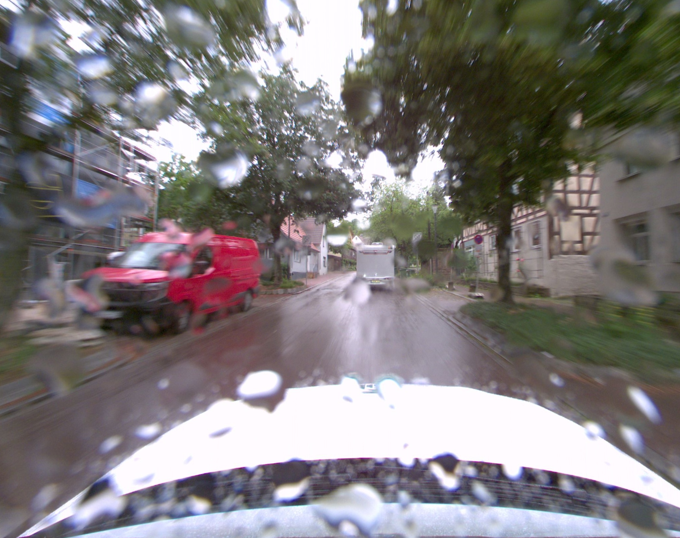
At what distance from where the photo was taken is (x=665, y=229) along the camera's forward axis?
7766 millimetres

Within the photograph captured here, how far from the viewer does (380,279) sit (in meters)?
18.1

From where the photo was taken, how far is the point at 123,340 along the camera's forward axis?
23.0 ft

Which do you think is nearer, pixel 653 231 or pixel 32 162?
pixel 32 162

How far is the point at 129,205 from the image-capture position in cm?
1976

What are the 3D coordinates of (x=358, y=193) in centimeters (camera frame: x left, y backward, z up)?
(-87, -1421, 332)

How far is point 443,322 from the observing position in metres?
8.12

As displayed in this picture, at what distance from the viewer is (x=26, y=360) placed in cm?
475

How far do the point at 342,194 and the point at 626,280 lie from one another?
1085 centimetres

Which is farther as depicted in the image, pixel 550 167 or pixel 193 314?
pixel 193 314

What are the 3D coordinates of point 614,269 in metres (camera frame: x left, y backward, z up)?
(-8.68, -9.38, -0.02)

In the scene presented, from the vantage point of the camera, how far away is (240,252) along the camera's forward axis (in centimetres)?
1060

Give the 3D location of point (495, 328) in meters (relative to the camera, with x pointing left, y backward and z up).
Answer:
(-3.09, -6.13, -1.16)

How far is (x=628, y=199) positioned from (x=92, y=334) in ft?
44.2

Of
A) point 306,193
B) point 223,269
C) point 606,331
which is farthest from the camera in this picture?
point 306,193

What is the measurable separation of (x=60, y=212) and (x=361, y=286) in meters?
14.6

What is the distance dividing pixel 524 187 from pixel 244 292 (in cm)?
968

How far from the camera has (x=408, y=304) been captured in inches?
475

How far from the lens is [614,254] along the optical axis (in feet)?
30.8

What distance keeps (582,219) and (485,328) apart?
10395 mm

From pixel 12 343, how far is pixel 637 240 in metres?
14.7

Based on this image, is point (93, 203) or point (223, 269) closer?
point (93, 203)

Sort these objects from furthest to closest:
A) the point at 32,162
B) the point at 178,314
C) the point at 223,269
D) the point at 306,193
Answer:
1. the point at 306,193
2. the point at 223,269
3. the point at 178,314
4. the point at 32,162
